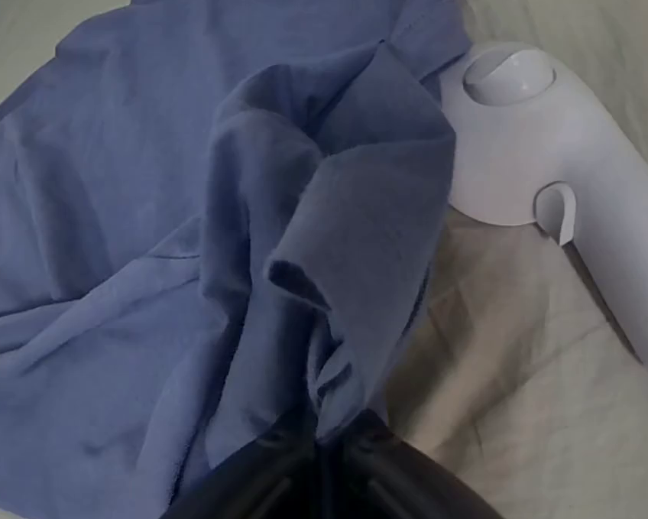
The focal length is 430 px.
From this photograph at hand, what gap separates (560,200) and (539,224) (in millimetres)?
16

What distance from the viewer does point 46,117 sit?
0.905ft

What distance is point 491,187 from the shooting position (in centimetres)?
13.7

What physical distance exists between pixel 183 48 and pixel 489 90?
0.183 m

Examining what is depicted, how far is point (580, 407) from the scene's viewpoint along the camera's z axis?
117mm

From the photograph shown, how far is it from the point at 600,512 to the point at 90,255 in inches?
10.21

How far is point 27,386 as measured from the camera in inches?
8.63

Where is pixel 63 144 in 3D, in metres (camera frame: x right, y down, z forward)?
(-0.179, -0.077, 0.256)

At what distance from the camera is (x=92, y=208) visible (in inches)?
9.09

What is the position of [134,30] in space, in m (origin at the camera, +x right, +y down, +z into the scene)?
(-0.128, -0.152, 0.248)

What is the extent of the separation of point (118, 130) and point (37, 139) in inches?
3.69

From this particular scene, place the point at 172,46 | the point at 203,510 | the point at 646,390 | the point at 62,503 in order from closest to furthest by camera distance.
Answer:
the point at 203,510 < the point at 646,390 < the point at 62,503 < the point at 172,46

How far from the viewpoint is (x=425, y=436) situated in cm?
13.4

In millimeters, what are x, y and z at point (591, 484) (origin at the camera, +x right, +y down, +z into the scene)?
(83, 71, 108)

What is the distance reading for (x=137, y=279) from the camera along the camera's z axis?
19.1 cm

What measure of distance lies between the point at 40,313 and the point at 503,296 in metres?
0.238

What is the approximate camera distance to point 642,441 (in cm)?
10.6

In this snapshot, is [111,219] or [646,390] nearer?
[646,390]

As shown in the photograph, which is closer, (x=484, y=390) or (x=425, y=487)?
(x=425, y=487)

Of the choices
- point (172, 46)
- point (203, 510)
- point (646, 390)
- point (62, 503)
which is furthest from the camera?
point (172, 46)

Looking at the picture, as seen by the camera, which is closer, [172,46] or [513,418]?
[513,418]

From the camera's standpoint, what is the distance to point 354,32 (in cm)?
18.2

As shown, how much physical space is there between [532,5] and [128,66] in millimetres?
236
